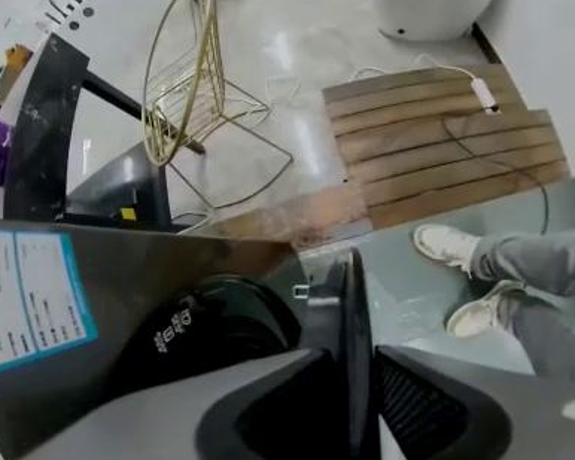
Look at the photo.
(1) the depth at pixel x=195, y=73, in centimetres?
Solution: 39.3
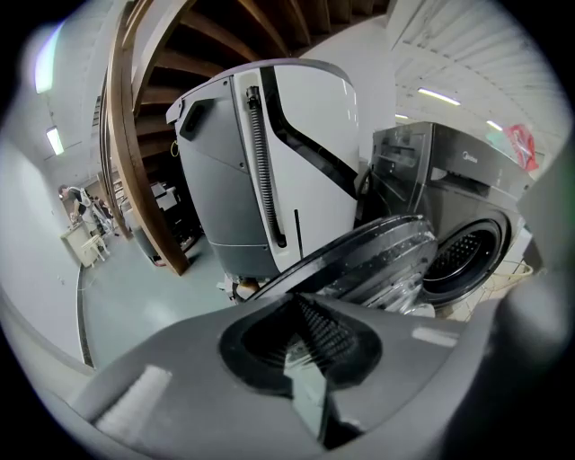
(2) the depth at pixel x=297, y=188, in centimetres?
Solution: 38.9
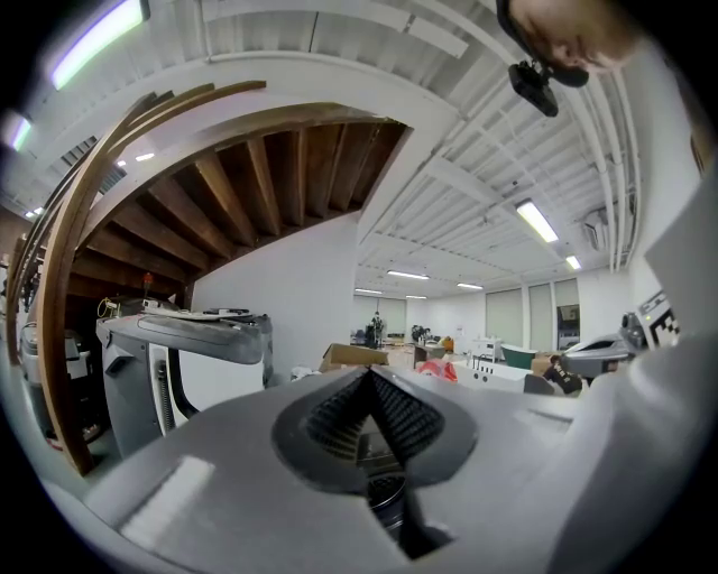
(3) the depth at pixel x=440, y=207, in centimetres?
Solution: 195.6
